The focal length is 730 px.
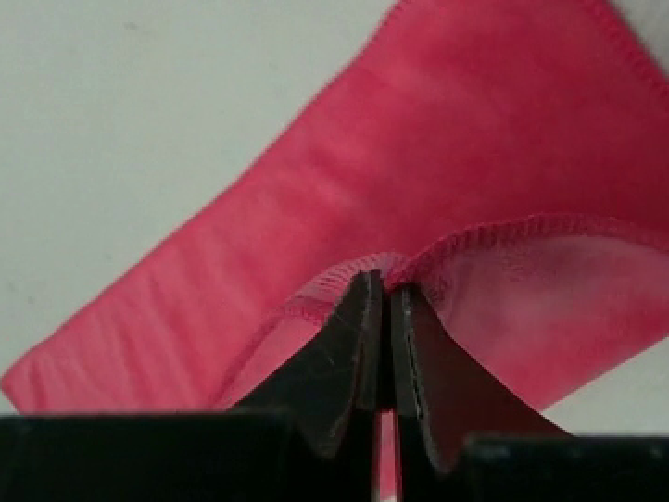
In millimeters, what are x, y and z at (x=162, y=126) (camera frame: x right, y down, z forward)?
(-85, -62, 366)

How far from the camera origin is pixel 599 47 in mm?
208

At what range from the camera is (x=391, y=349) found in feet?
0.405

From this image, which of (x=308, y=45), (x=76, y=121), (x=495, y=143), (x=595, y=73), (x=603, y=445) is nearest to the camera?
(x=603, y=445)

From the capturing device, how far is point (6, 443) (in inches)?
1.40

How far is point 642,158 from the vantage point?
21.2 cm

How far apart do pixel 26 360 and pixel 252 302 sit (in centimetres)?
29.9

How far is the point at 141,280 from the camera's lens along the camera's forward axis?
42.9 centimetres

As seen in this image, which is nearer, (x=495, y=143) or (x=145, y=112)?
(x=495, y=143)

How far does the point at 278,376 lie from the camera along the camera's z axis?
0.095 meters

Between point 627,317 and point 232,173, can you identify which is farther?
point 232,173

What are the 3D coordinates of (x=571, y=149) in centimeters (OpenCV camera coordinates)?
(7.5, -3.2, 22.5)

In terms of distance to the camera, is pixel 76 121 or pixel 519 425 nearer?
pixel 519 425

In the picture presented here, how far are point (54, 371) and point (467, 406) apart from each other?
20.70 inches

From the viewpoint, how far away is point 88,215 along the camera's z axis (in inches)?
17.62

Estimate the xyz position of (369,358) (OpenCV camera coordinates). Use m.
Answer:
(0.005, 0.015, 0.105)

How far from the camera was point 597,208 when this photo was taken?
22.6 cm

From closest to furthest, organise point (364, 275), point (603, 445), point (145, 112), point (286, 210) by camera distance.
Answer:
point (603, 445), point (364, 275), point (286, 210), point (145, 112)

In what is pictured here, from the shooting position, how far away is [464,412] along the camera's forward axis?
8.2 centimetres

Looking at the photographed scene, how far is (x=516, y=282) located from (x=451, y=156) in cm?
6.8

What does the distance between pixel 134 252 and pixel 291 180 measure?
0.497 feet

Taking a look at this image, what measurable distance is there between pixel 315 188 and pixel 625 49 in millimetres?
141

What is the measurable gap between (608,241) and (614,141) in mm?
32
